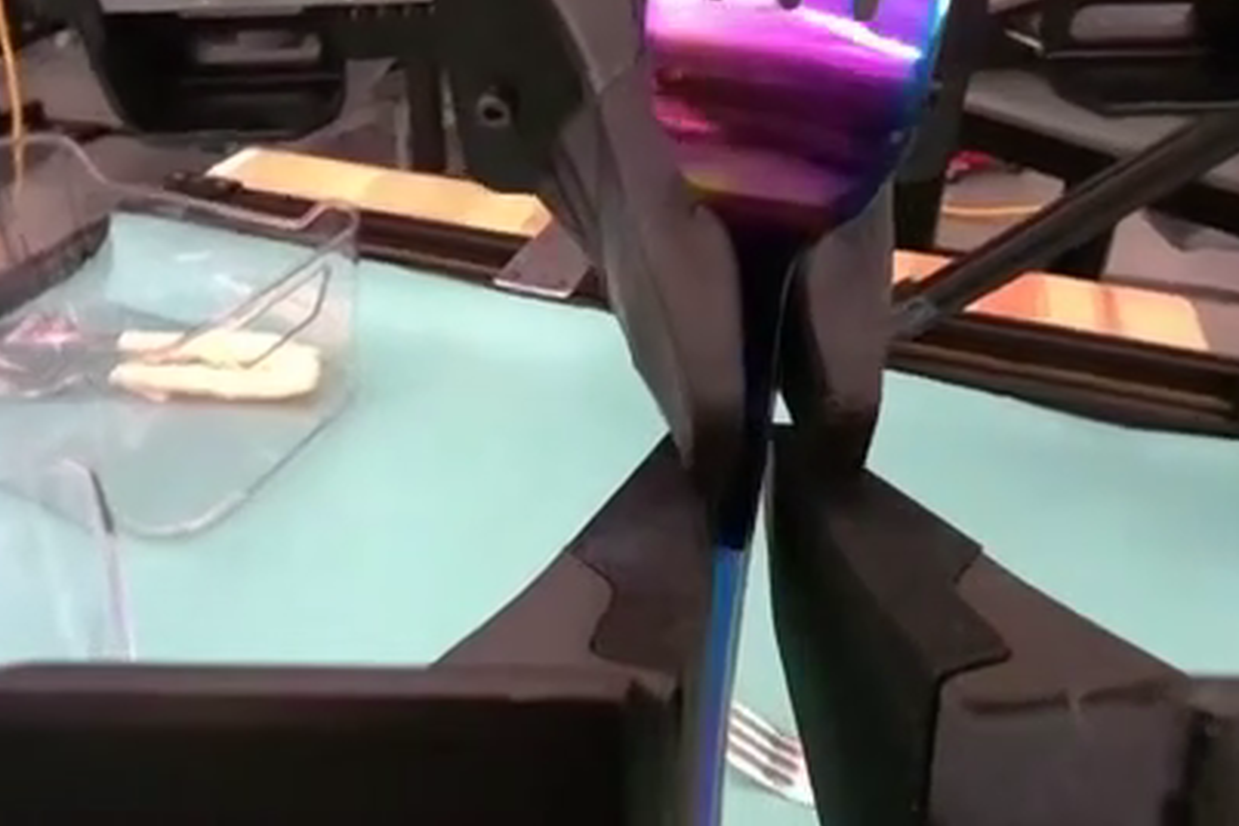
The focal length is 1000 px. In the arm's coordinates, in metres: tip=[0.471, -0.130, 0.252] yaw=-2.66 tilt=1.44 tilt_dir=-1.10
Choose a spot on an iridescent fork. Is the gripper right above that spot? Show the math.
Iridescent fork: at (833, 35)
Spot straight below the gripper: (732, 465)
Error right in the picture ≈ 0.003 m
Error up in the picture ≈ -0.006 m, after correcting for the viewing angle (in raw pixels, the point is above the landing spot)
Picture right, in the arm's axes = (cos(yaw), sin(yaw)) = (cos(-2.66), sin(-2.66)) = (-0.886, -0.463)
Picture up, in the arm's axes = (-sin(yaw), cos(yaw)) = (0.463, -0.886)
Move = error right × picture right + error up × picture up = 0.003 × (-0.886, -0.463) + (-0.006) × (0.463, -0.886) = (-0.005, 0.004) m
New position = tip + move = (0.471, -0.130) + (-0.005, 0.004) = (0.466, -0.126) m
Length of the move = √((-0.005)² + 0.004²) = 0.006 m
Lined up (within 0.02 m)? 0.006 < 0.02, so yes
